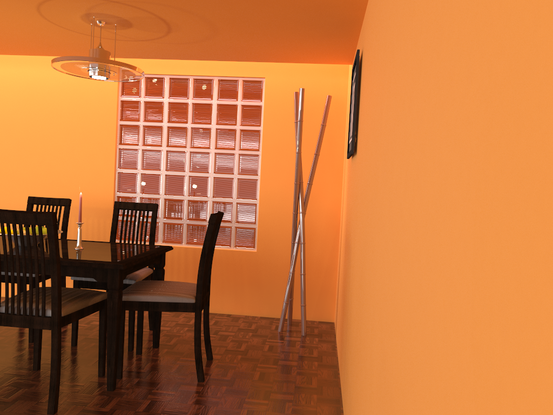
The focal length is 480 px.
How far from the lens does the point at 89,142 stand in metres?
3.54

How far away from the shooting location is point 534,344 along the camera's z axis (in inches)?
12.6

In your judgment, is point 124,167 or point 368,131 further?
point 124,167

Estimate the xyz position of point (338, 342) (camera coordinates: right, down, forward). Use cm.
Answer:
(35, 76, 270)

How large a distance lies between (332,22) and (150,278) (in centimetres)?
181

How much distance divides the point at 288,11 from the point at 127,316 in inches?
89.5

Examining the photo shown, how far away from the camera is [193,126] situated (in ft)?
11.4

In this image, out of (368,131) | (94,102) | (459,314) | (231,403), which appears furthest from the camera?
(94,102)

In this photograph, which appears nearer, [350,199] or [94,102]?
[350,199]

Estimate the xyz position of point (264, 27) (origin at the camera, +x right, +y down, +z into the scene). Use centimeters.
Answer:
(-6, -88, 233)

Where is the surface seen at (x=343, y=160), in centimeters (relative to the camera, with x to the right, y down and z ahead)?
(47, -33, 338)

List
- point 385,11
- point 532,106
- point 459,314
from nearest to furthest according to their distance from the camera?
point 532,106 → point 459,314 → point 385,11

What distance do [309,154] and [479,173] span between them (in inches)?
117

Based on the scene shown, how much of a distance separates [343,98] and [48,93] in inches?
85.5

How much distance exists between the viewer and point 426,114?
70cm

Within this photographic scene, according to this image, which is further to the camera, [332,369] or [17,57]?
[17,57]

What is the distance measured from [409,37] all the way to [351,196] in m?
1.43

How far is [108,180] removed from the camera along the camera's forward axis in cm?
354

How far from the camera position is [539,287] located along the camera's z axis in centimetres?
32

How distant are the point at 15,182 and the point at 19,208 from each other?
197 millimetres

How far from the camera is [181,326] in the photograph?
3132mm

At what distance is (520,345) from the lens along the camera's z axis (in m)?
0.34

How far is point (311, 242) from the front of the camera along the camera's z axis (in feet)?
11.2
